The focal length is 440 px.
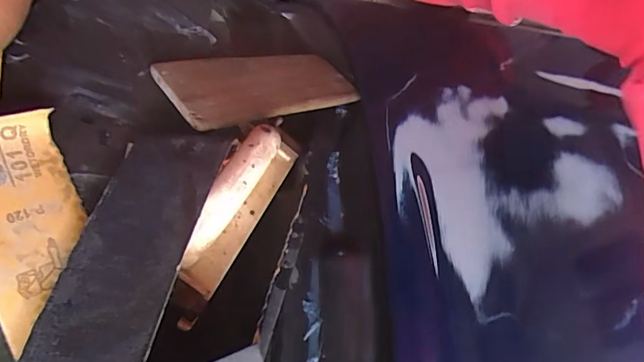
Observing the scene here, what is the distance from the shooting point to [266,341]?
0.338 metres

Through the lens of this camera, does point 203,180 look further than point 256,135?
No

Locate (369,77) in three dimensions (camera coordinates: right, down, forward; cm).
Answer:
(5.7, -12.5, 53.1)

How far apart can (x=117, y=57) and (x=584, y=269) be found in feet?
1.583

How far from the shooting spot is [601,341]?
0.389 m

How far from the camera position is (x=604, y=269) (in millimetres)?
424

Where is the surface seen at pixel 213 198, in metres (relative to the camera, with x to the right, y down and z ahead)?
(-0.080, 0.013, 0.323)

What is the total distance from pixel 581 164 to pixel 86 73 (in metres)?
0.504

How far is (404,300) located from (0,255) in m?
0.310

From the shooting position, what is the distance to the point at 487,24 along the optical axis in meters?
0.713

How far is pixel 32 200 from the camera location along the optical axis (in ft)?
1.029

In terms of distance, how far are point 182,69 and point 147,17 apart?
2.86 inches

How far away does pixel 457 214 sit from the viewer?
1.426 feet

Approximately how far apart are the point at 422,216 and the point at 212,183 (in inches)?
8.23

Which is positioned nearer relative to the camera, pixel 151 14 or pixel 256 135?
pixel 256 135

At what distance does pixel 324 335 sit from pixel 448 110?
0.932 feet

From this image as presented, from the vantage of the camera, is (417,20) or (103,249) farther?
(417,20)

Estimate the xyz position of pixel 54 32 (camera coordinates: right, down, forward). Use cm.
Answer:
(-23.0, -12.8, 38.0)

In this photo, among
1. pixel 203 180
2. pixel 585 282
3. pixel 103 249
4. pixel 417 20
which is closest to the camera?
pixel 103 249

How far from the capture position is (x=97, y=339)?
27.2cm

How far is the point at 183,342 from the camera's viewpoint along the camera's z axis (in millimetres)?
320

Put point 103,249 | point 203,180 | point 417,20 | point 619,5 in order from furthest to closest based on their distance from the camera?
point 417,20
point 203,180
point 103,249
point 619,5

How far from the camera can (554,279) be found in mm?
414
